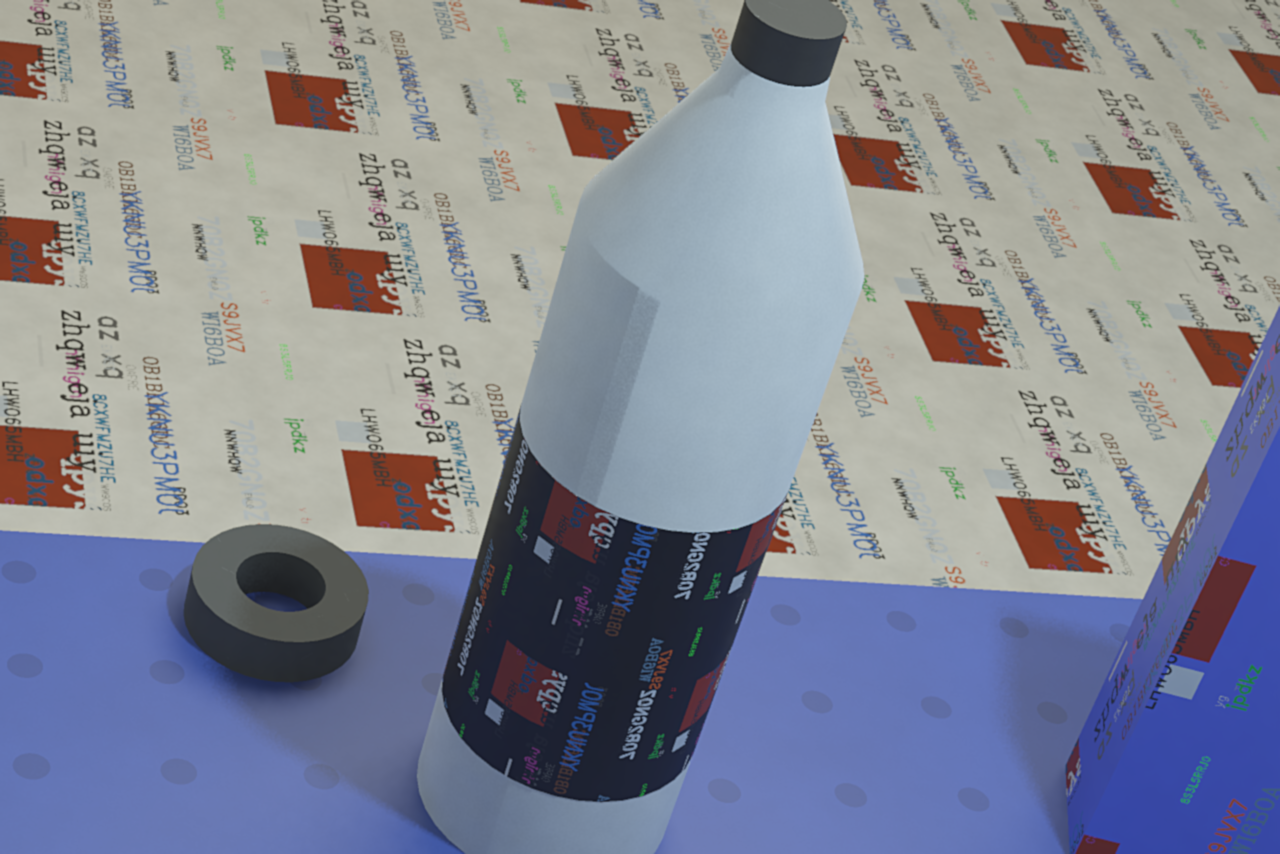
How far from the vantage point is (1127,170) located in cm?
341.9

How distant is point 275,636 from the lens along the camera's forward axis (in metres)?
1.002

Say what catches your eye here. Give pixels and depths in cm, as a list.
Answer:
- bottle (650,457): 86.3 cm

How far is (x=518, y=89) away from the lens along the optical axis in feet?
10.524

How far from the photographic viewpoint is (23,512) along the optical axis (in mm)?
2436

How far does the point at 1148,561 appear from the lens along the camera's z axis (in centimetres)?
279.5

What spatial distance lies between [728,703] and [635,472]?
0.716ft

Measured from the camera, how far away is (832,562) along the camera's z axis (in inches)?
104.95

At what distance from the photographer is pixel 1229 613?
3.185 feet

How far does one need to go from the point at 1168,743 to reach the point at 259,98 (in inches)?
85.76

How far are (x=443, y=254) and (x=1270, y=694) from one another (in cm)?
198.0

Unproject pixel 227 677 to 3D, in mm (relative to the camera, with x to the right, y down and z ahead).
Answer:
(-142, 87, 1008)

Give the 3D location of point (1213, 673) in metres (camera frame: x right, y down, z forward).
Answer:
(0.194, 0.083, 0.986)

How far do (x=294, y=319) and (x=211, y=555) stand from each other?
1.743 meters

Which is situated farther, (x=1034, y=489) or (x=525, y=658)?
(x=1034, y=489)

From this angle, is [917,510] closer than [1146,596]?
No

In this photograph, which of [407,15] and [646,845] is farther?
[407,15]

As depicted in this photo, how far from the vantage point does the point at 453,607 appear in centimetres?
106.8
